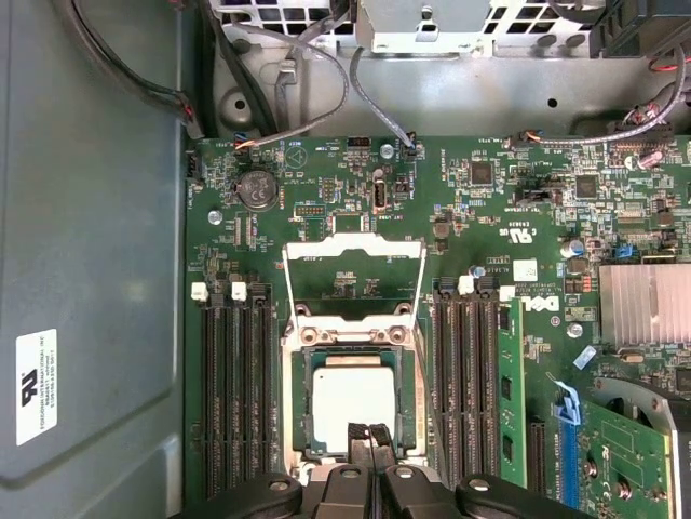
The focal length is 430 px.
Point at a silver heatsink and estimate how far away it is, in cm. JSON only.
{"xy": [644, 297], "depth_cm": 22.0}
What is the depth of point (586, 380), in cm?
22.9
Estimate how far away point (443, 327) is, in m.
0.227
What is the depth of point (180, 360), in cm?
22.7
